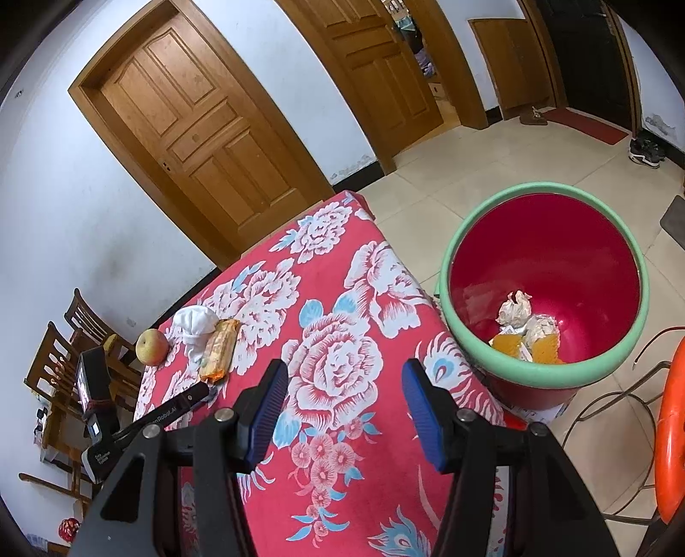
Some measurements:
**Question:** What distance is there between the spot at x=295, y=387 and the spot at x=208, y=320? (Unit: centimeters)
**Answer:** 16.8 cm.

**Question:** Range to the spot at x=382, y=393? (Unit: centimeters)
**Answer:** 18.8 cm.

**Question:** For this image, is the spot at x=564, y=283 less than 14 cm away from the camera?
**Answer:** No.

**Question:** Could you estimate how far the spot at x=186, y=147 is from the camera? (Unit: centimeters)
**Answer:** 132.1 cm.

**Question:** Tell me how far into the scene the spot at x=416, y=305 sits, measured from the camera. (Unit: centimeters)
**Answer:** 22.3 cm.

**Question:** Which is more close to camera, the spot at x=295, y=387 or the spot at x=268, y=431?
**Answer:** The spot at x=268, y=431.

**Question:** Give me the range from the camera to the spot at x=208, y=320. (Unit: centimeters)
**Answer:** 31.7 cm.

